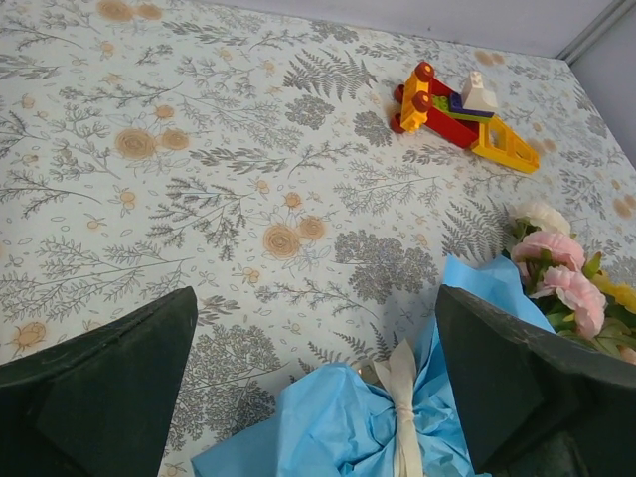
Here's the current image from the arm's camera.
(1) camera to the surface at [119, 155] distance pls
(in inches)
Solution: about 17.0 in
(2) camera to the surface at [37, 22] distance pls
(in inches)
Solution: about 18.6 in
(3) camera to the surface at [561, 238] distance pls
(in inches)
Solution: about 18.6 in
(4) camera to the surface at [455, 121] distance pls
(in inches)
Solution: about 23.4 in
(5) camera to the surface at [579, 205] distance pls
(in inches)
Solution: about 26.5 in
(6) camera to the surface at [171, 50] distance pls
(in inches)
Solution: about 20.5 in
